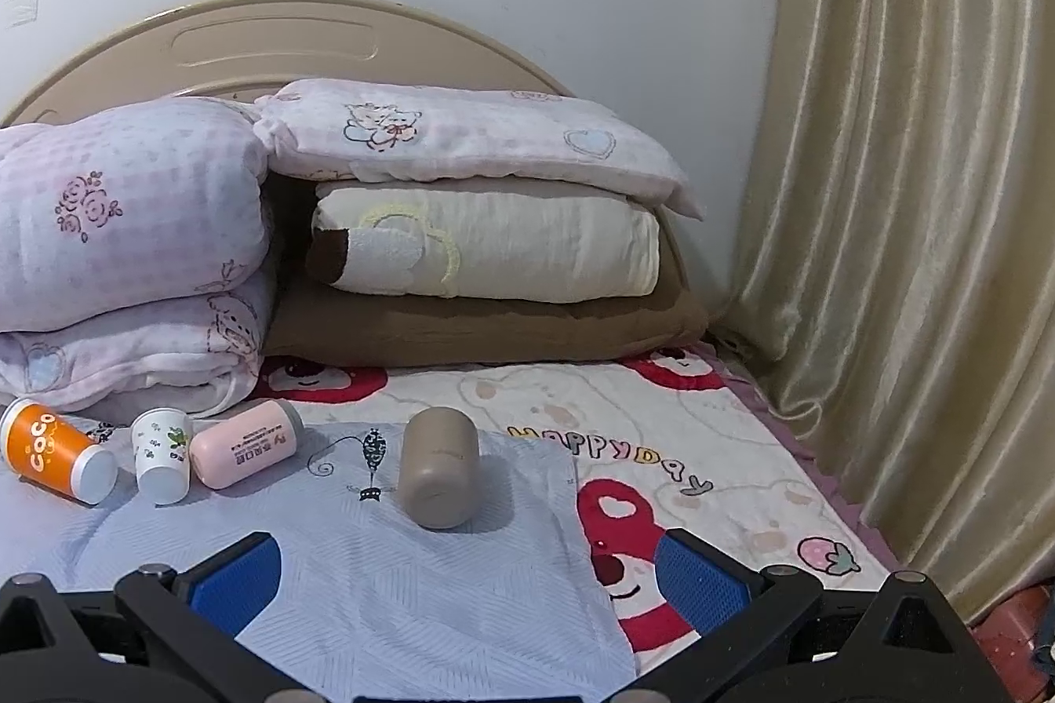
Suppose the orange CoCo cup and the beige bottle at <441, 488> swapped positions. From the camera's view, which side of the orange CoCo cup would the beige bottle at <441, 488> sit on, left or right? left
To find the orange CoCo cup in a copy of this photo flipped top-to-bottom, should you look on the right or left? left
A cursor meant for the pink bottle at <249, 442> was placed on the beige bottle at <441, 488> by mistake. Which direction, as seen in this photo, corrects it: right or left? left
